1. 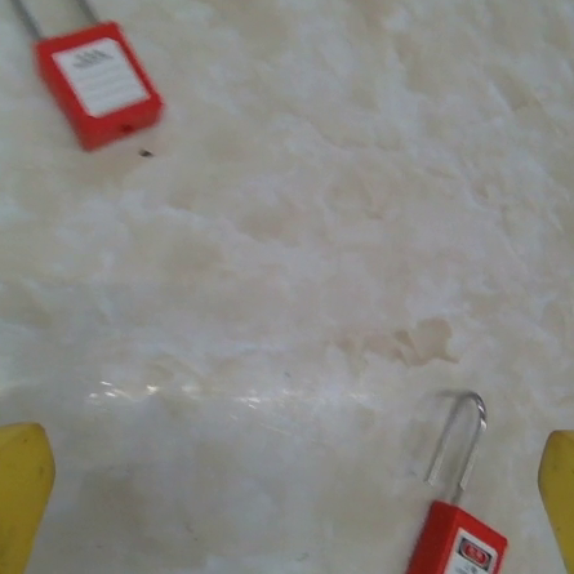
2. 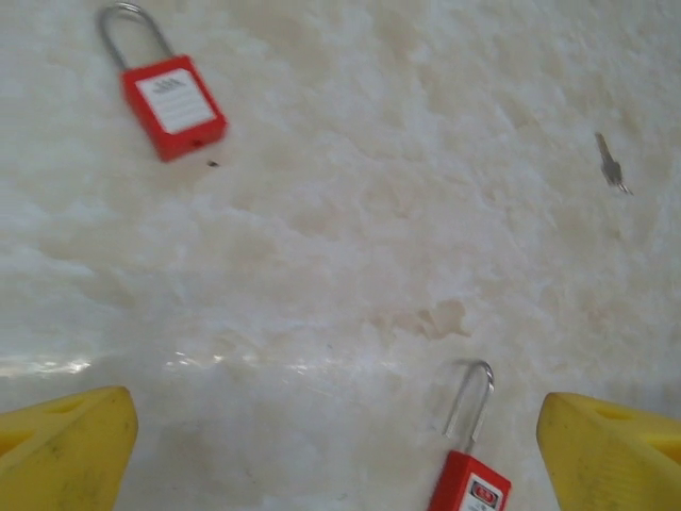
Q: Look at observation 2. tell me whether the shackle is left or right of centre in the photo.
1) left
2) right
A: 2
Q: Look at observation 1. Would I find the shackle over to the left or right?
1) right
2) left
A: 1
